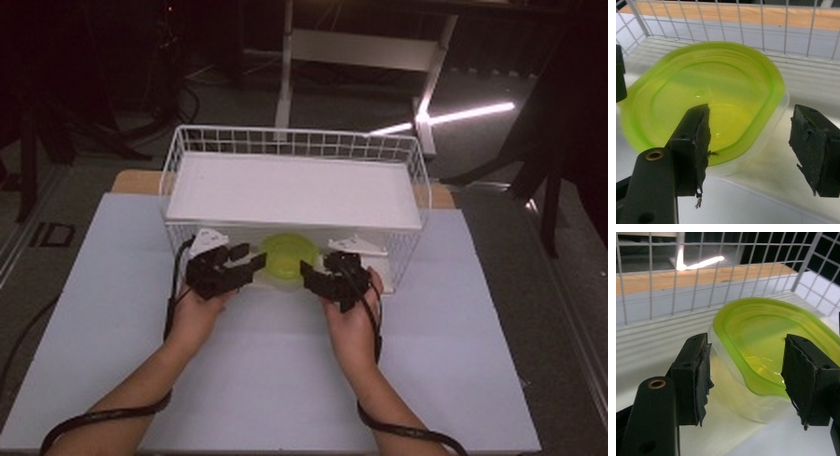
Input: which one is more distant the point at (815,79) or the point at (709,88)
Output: the point at (815,79)
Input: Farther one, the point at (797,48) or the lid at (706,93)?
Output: the point at (797,48)
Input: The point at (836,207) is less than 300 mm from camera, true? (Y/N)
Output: Y
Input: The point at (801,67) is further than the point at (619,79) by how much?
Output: 95 mm
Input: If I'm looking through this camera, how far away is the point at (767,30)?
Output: 281 mm
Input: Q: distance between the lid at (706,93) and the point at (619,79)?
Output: 52 mm
